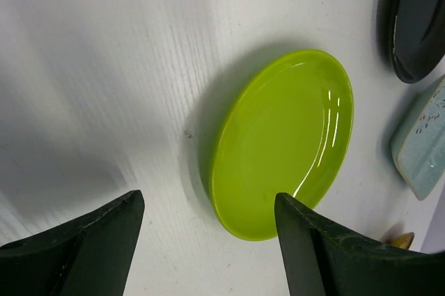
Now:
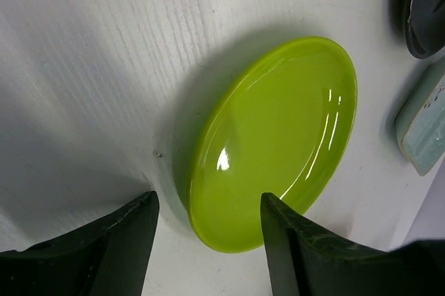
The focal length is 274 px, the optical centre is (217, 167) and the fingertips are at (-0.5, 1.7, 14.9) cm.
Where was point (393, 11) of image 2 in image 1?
[381, 44]
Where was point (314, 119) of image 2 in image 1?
[318, 118]
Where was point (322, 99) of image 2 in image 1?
[322, 99]
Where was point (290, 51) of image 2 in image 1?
[296, 57]
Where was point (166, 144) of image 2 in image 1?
[195, 126]
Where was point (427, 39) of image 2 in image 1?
[413, 68]
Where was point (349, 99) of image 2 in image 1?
[347, 102]
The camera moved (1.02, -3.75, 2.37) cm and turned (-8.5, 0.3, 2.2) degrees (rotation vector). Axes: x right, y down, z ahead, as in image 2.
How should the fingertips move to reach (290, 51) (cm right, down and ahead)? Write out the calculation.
Match in image 1: (296, 57)
Lens distortion: small
Without the rotation = (296, 57) rotated by (8.5, -0.3, -2.2) degrees = (295, 3)
Shift in y = 3 - 51 = -48 px
Pixels from centre = 3 - 167 = -164 px
Depth = (focal length · move down - pixels from centre · move ahead) / shift = (274 · (-3.75) - (-164) · 2.37) / (-48) = (-1027.5 - (-388.68)) / (-48) = -638.82 / (-48) = 13.3 cm
Right of the camera = (x - centre x) · depth / focal length = (290 - 217) · 13.3 / 274 = 3.5 cm
Down from the camera = (y - centre y) · depth / focal length = (51 - 167) · 13.3 / 274 = -5.6 cm
From the fingertips = (right, down, depth) - fingertips = (3.5, -5.6, 13.3) - (-0.5, 1.7, 14.9) = (4.0, -7.3, -1.6) cm
Between the fingers? no
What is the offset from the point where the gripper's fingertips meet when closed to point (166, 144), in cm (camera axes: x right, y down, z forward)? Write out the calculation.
Match in image 1: (195, 126)
Lens distortion: small
Without the rotation = (195, 126) rotated by (8.5, -0.3, -2.2) degrees = (190, 84)
Shift in y = 84 - 144 = -60 px
Pixels from centre = 84 - 167 = -83 px
Depth = (focal length · move down - pixels from centre · move ahead) / shift = (274 · (-3.75) - (-83) · 2.37) / (-60) = (-1027.5 - (-196.71)) / (-60) = -830.79 / (-60) = 13.8 cm
Right of the camera = (x - centre x) · depth / focal length = (166 - 217) · 13.8 / 274 = -2.6 cm
Down from the camera = (y - centre y) · depth / focal length = (144 - 167) · 13.8 / 274 = -1.2 cm
From the fingertips = (right, down, depth) - fingertips = (-2.6, -1.2, 13.8) - (-0.5, 1.7, 14.9) = (-2.1, -2.9, -1.1) cm
Between the fingers? no
